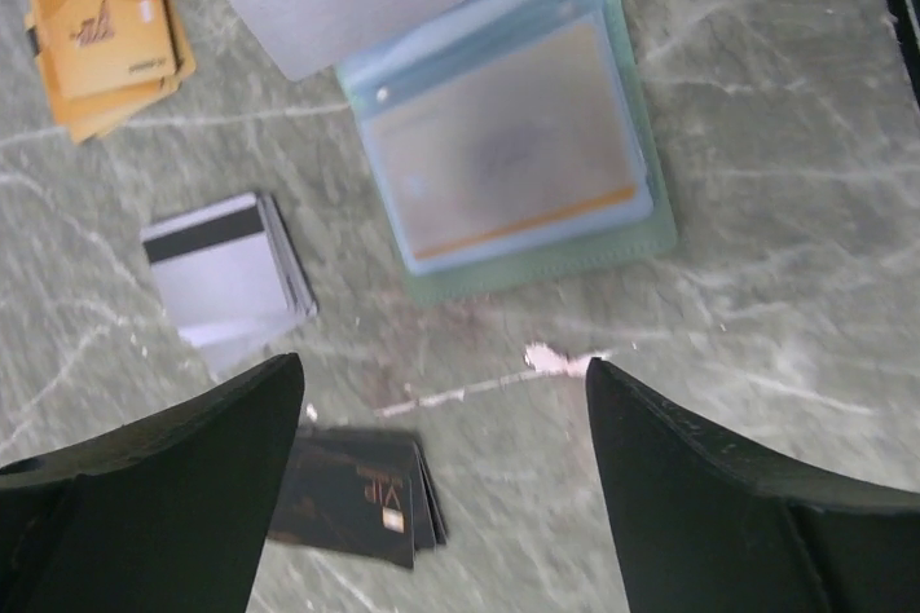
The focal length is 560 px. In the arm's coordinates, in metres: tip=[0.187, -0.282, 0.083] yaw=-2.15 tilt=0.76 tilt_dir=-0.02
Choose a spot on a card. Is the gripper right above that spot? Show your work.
Card: pixel (102, 30)
Going straight down, the gripper lands at: (533, 309)
Offset right in the image ≈ -0.212 m
Offset up in the image ≈ 0.110 m
Image right, in the arm's axes = (cos(yaw), sin(yaw)) = (cos(-2.15), sin(-2.15)) = (-0.547, -0.837)
Image up, in the arm's axes = (-sin(yaw), cos(yaw)) = (0.837, -0.547)
Move = offset right * image right + offset up * image up = -0.212 * (-0.547, -0.837) + 0.110 * (0.837, -0.547) = (0.208, 0.117) m
Target = tip + move = (0.187, -0.282) + (0.208, 0.117) = (0.395, -0.165) m
Length of the move = sqrt(0.208^2 + 0.117^2) = 0.239 m
Lined up (within 0.02 m)? 0.239 >= 0.02, so no
